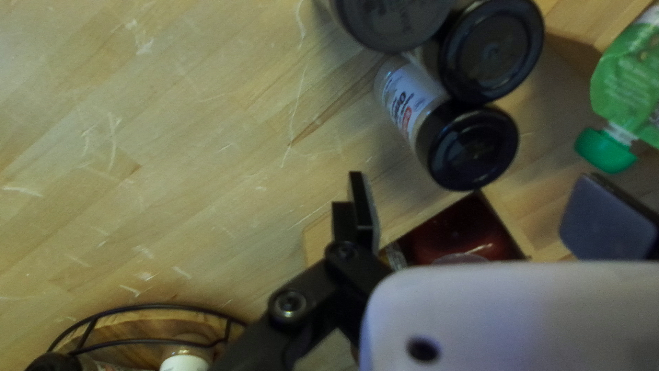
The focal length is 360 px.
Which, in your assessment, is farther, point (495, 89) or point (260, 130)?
point (260, 130)

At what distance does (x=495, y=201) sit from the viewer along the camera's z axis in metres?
0.240

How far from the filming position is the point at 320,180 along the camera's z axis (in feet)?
0.966

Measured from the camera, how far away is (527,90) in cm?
27.5

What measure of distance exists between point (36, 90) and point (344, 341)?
37.0cm

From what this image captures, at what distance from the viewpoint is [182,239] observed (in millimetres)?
309

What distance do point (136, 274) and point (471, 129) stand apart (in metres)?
0.304

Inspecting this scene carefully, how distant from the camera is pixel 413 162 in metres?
0.290

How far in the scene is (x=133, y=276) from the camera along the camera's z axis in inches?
12.76

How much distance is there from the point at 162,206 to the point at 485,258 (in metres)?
0.252

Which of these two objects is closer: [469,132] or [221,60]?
[469,132]

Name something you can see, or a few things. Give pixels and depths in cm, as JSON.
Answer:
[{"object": "black-capped jars", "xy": [468, 148], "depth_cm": 16.8}]

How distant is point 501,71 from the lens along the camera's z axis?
0.495ft

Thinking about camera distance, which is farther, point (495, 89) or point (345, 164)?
point (345, 164)

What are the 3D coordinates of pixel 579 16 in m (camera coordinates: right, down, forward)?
(0.158, -0.101, 0.223)

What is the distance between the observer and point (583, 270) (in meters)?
0.078

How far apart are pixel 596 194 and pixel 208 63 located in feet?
0.718

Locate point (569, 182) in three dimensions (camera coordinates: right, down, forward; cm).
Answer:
(22.4, 0.2, 32.9)
